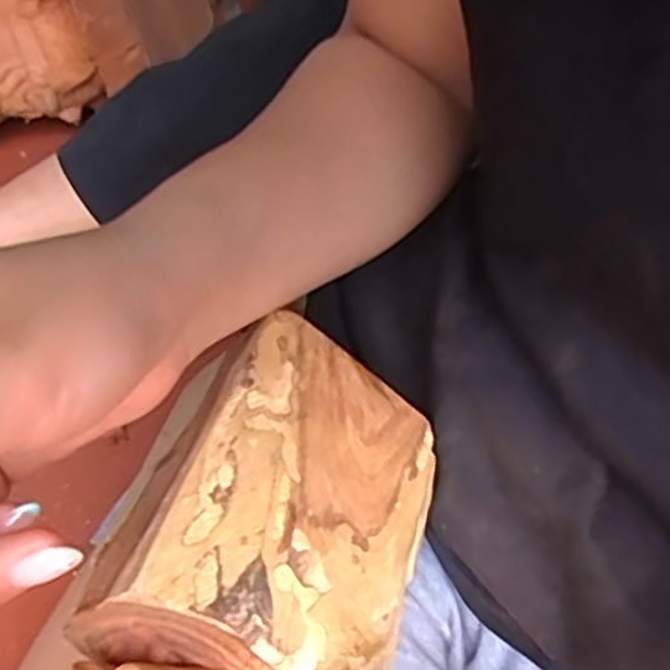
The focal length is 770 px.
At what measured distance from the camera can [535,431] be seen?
272 millimetres

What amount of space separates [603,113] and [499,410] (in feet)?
0.36

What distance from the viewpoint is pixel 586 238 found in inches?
9.15

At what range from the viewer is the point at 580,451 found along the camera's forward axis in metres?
0.26

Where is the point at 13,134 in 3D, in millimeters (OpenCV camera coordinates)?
(-322, -199, 744)

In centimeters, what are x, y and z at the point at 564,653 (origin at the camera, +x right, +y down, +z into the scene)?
(7.5, 10.5, 25.6)

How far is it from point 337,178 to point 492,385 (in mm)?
94

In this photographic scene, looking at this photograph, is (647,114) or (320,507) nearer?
(647,114)

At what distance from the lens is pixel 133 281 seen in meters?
0.18

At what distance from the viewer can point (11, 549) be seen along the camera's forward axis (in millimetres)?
160

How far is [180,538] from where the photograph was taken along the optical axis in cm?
20.9

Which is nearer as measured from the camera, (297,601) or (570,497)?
(297,601)

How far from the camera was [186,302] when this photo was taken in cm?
20.5

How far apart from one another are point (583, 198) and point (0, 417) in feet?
0.54

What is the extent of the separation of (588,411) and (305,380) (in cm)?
9.1

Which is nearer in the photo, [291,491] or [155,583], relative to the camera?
[155,583]

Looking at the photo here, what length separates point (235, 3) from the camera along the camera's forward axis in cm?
99.4

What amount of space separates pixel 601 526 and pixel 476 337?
0.08 meters

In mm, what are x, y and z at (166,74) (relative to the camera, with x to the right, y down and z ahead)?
(-137, -208, 615)

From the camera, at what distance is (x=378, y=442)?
262 mm

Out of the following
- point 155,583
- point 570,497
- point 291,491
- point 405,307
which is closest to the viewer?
point 155,583

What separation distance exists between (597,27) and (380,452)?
140 mm

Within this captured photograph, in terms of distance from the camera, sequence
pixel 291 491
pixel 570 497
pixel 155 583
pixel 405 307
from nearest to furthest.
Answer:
1. pixel 155 583
2. pixel 291 491
3. pixel 570 497
4. pixel 405 307
